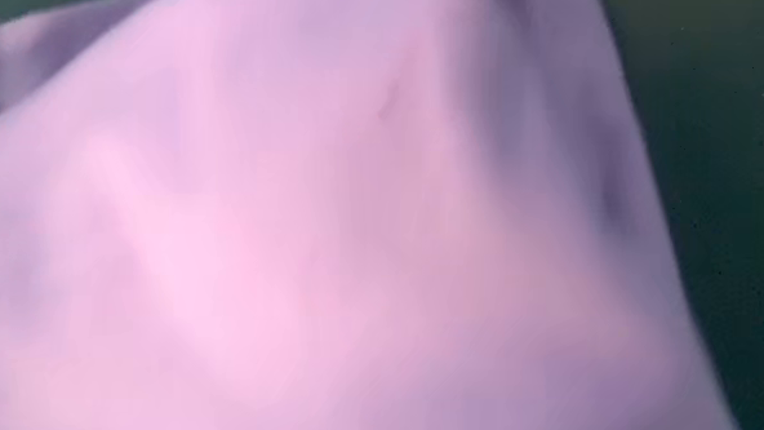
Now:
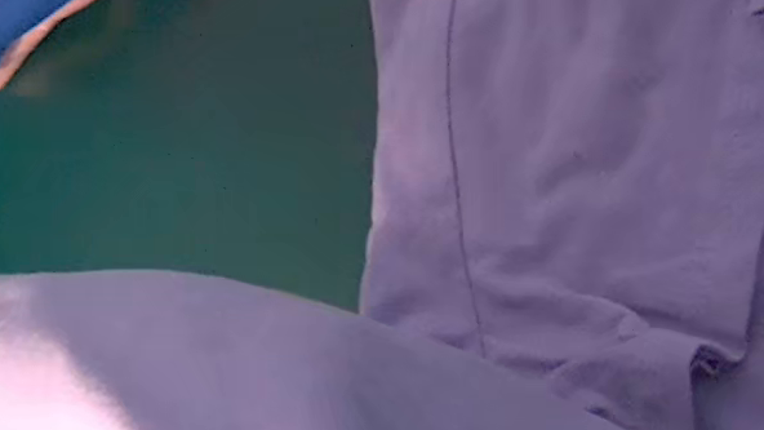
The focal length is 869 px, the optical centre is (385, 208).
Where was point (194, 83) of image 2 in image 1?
out of view
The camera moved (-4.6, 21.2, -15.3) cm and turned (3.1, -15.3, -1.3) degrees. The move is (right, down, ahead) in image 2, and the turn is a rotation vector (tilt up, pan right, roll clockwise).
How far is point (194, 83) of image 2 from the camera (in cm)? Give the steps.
In image 1: out of view, so can't triangulate
Estimated depth ~ 48.9 cm
